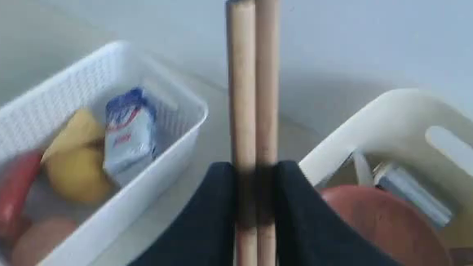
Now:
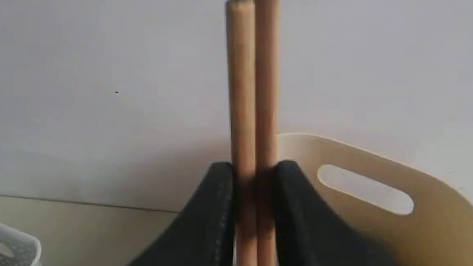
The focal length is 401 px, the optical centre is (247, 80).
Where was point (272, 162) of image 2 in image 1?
on the gripper
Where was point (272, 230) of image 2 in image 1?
moved
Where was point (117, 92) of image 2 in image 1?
[287, 11]
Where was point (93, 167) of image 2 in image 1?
hidden
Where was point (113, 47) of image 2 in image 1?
out of view
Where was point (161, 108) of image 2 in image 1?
[317, 34]
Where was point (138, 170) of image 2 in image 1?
hidden
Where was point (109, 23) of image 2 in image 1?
out of view
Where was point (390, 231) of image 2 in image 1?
[470, 190]
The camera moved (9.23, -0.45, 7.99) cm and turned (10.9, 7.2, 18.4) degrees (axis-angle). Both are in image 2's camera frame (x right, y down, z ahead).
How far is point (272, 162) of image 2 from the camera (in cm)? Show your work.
Match in image 1: it moves with the camera, so can't triangulate
Estimated depth ≈ 10.8 cm
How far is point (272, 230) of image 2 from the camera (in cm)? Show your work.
Match in image 1: it moved, so can't triangulate
Estimated depth ≈ 11.5 cm
